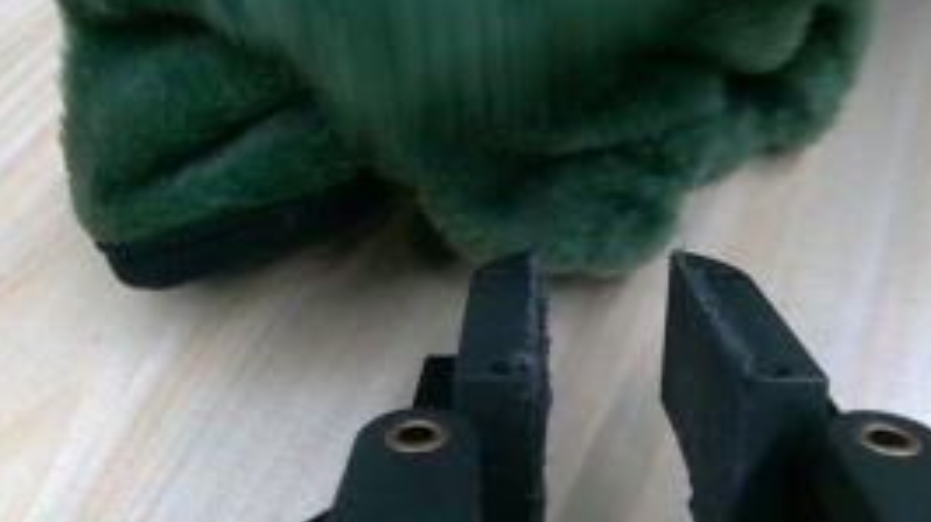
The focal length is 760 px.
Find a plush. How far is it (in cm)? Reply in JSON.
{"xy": [519, 33], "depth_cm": 11.6}
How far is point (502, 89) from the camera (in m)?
0.12
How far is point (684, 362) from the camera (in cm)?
9.5
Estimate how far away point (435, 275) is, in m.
0.15
